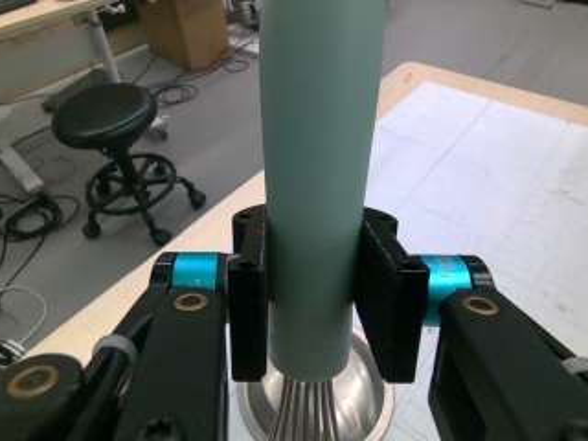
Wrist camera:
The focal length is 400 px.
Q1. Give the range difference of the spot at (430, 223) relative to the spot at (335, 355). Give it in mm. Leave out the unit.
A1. 423

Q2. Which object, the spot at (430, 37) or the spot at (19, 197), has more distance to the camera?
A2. spot at (430, 37)

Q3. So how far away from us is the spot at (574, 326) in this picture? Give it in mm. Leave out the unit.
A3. 424

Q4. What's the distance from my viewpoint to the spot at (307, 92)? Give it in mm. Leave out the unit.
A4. 78

